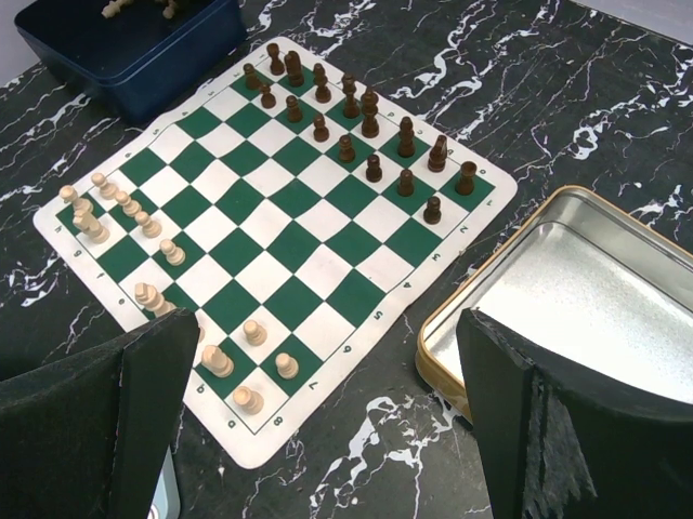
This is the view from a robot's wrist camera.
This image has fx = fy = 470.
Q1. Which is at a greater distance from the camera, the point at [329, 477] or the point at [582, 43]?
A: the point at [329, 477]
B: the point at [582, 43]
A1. B

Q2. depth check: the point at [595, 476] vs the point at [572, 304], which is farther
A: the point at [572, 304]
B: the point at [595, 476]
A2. A

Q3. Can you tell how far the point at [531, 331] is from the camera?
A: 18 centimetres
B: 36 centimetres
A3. B

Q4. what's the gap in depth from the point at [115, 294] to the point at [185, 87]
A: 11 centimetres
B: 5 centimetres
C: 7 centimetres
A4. A

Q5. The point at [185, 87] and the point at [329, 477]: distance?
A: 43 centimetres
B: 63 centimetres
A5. A

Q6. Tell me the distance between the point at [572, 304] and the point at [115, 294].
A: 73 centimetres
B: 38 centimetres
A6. B

